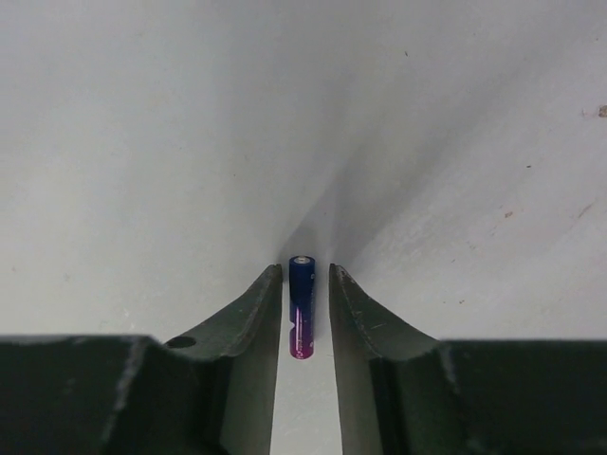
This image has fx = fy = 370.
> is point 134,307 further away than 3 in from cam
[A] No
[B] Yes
[B] Yes
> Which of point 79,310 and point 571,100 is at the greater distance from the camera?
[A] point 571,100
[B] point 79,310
[B] point 79,310
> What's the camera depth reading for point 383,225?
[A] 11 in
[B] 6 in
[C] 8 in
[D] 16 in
[B] 6 in
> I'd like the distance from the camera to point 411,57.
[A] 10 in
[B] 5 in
[B] 5 in
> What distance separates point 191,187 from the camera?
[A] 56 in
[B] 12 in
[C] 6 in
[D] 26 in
[C] 6 in
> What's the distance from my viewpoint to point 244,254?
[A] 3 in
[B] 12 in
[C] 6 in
[C] 6 in
